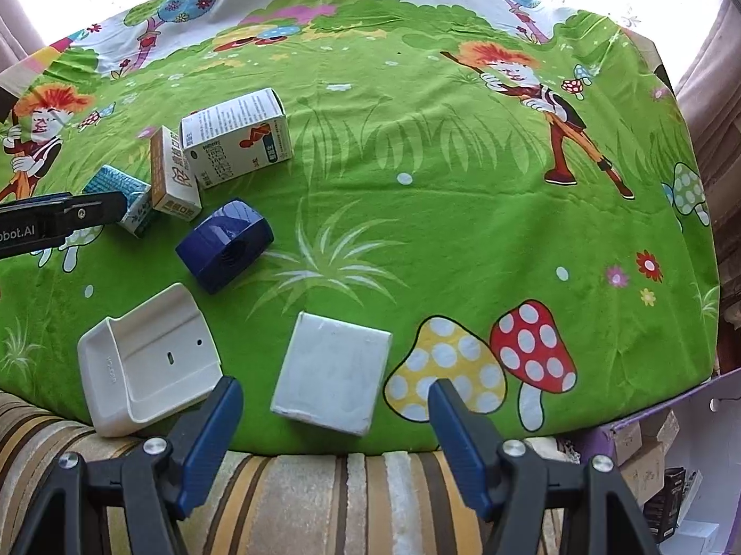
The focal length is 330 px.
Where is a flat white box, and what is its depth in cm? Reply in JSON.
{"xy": [332, 373], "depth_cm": 12.6}
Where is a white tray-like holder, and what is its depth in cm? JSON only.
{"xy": [151, 357], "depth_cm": 16.4}
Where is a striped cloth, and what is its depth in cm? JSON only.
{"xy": [310, 522], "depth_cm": 9.6}
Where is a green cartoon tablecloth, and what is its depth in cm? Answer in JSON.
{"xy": [438, 203], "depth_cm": 19.5}
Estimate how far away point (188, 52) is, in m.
0.322
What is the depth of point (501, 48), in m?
0.293
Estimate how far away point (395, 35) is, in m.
0.297
